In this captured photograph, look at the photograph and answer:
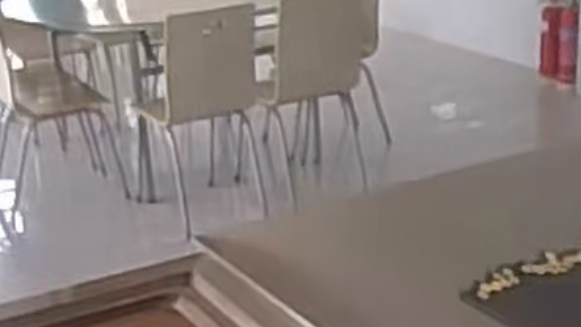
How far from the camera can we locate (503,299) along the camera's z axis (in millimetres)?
1743

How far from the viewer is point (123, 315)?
1.77m

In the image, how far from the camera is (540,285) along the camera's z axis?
1.77 m

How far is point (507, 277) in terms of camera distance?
174.5cm

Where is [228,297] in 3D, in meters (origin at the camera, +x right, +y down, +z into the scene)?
(-0.100, 0.216, 1.773)

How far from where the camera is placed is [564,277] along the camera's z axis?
1.79 m

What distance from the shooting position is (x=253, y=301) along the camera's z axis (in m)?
1.77

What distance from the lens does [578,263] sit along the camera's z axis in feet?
5.88

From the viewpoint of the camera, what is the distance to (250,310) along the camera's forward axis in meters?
1.74

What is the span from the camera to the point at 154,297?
1.81 metres
